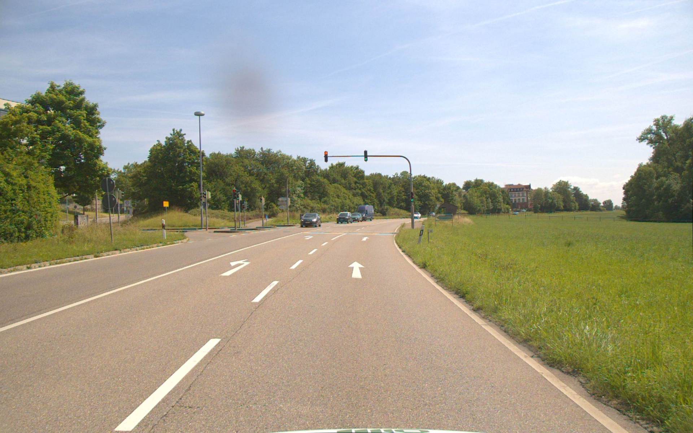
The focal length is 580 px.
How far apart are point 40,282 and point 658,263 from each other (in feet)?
47.7

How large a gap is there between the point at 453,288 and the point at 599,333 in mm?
5762

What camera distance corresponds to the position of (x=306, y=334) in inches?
297

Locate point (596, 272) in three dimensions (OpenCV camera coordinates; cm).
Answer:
(586, 137, 1400)

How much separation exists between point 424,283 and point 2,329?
843 cm

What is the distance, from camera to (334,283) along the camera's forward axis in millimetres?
12893

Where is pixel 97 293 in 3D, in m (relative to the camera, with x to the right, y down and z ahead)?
(-4.78, 1.45, 10.96)

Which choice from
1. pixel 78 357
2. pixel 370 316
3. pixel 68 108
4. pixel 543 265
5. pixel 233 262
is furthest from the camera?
pixel 68 108

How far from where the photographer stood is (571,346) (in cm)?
620

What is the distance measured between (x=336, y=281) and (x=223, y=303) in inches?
153

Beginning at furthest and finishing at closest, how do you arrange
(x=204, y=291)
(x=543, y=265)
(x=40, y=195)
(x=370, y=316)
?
(x=40, y=195) → (x=543, y=265) → (x=204, y=291) → (x=370, y=316)

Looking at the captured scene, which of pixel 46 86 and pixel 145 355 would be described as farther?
pixel 46 86

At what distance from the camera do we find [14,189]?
27.8m

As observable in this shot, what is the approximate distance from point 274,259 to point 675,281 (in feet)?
38.2

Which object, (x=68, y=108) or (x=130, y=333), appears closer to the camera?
(x=130, y=333)

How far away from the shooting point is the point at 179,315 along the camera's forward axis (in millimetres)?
8726

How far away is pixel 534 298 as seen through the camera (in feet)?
31.0

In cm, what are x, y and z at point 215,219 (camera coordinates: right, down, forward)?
(-1865, 87, 7936)

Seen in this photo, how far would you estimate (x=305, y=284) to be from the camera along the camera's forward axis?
41.8ft

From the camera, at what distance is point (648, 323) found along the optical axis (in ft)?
23.3

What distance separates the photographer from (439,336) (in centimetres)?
754

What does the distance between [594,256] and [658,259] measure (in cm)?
205

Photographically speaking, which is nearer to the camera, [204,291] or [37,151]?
[204,291]
